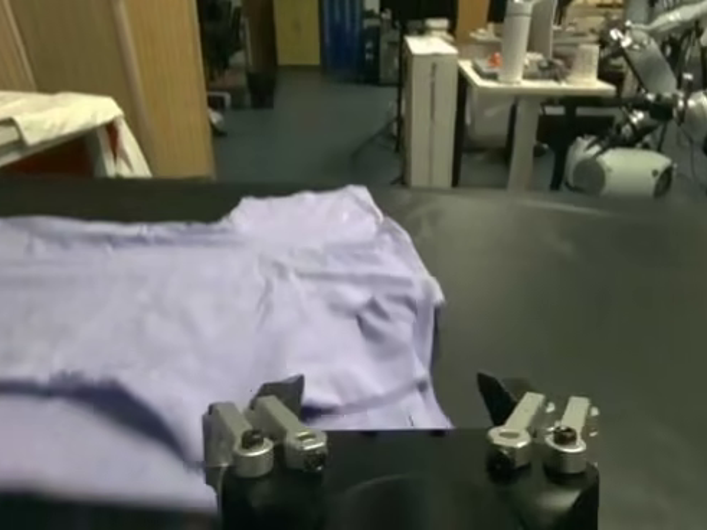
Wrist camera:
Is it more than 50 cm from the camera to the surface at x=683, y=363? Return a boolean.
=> False
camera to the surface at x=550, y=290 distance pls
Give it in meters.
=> About 0.317 m.
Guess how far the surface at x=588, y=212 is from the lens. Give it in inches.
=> About 16.0 in.
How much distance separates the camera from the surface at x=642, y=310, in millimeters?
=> About 298 mm.
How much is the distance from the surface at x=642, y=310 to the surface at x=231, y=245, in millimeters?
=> About 289 mm.
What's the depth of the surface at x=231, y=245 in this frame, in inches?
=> About 14.1 in.
